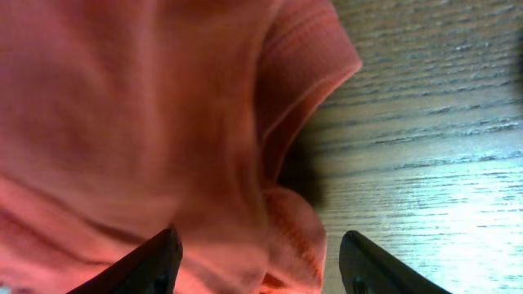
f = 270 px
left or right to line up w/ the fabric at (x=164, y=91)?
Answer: left
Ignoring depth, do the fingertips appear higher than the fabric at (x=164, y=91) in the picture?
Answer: no
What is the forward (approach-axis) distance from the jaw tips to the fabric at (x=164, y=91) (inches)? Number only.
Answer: 1.0
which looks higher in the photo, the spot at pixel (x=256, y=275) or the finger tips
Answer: the finger tips
